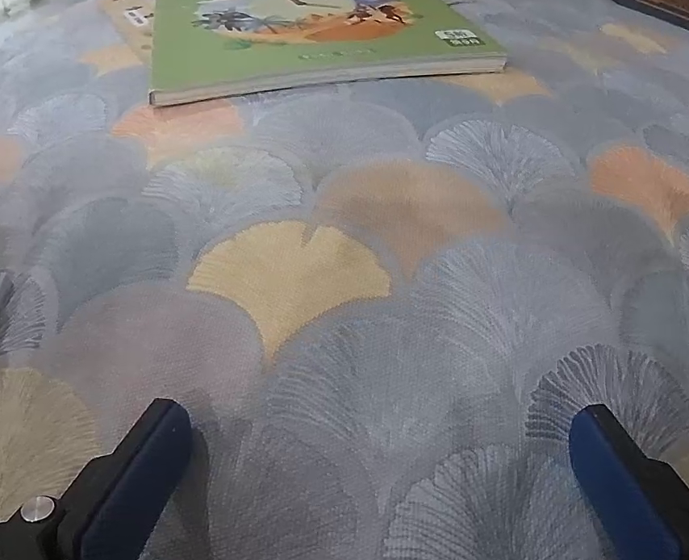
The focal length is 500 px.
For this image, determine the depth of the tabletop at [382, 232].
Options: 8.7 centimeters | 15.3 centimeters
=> 15.3 centimeters
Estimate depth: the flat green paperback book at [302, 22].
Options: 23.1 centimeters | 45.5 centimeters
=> 23.1 centimeters
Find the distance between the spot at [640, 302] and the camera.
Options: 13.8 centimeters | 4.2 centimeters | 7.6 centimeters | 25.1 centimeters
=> 13.8 centimeters
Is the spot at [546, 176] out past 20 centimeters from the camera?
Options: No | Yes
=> No
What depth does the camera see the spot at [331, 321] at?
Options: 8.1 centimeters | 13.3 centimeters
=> 13.3 centimeters
